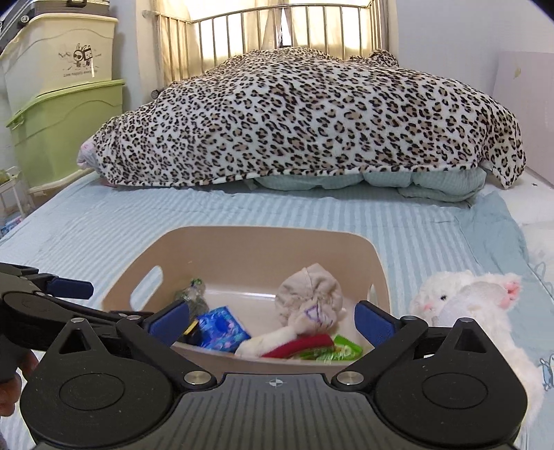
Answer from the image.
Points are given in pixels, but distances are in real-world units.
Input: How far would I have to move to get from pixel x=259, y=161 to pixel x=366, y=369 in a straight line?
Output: They're about 637 mm apart.
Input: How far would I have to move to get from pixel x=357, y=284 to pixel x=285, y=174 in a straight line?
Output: They're about 410 mm apart.
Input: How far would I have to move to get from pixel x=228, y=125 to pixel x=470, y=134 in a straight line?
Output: They're about 620 mm apart.
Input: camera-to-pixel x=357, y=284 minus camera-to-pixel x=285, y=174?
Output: Looks like -328 mm.
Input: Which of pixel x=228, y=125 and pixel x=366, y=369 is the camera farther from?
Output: Pixel x=228, y=125.
